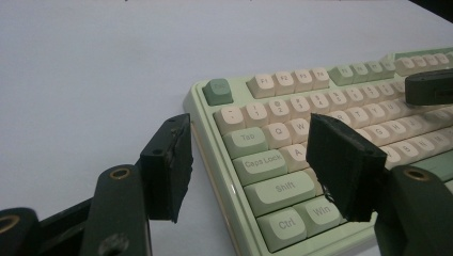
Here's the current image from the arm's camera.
**Please, the length of the Shift key @ (279, 192)?**
40 mm.

**width of the Shift key @ (279, 192)?**
17 mm.

**How far from the camera would you say the keyboard is?**
163 mm.

